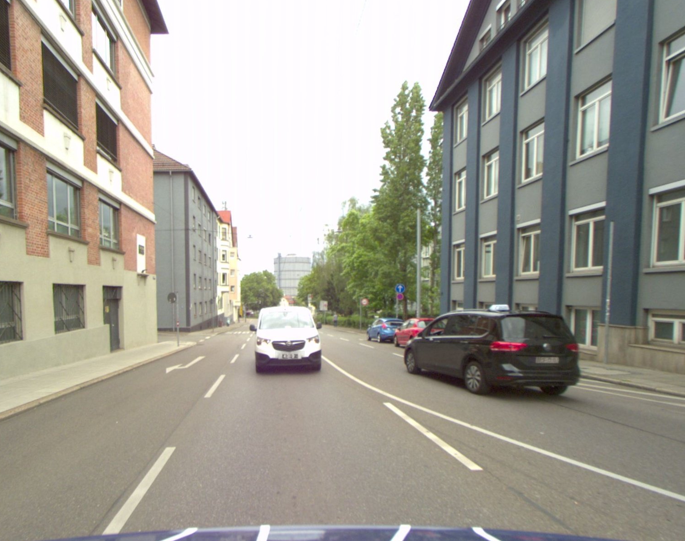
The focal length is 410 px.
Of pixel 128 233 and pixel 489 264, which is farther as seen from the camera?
pixel 489 264

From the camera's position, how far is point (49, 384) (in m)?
8.86

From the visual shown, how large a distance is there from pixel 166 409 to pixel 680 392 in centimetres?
1084

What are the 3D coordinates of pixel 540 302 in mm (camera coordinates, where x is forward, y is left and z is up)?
(17244, -7174, -1322)

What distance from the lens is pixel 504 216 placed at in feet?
65.6

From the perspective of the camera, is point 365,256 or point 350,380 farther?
point 365,256

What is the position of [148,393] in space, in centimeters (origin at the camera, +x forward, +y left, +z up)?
(837, 434, -272)

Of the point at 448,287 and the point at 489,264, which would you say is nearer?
the point at 489,264

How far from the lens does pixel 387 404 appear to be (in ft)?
24.6

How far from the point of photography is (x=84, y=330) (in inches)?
522

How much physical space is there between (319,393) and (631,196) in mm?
10882

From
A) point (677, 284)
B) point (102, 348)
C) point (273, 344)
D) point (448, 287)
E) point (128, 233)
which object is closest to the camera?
point (273, 344)

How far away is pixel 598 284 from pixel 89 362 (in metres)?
17.2

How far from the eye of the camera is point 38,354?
10.1m

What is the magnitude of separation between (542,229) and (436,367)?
10.1m

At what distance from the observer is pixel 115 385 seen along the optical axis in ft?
31.4

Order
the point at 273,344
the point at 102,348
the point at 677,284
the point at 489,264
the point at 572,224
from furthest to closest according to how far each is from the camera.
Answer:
the point at 489,264 > the point at 572,224 > the point at 102,348 > the point at 677,284 > the point at 273,344

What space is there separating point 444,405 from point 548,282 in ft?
36.4

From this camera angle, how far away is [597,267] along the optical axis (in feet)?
51.4

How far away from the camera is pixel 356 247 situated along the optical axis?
4635 centimetres

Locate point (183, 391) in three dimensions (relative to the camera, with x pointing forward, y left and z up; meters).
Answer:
(8.65, 3.63, -2.73)

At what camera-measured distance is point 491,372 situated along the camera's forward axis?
25.9ft

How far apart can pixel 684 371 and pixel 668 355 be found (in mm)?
511
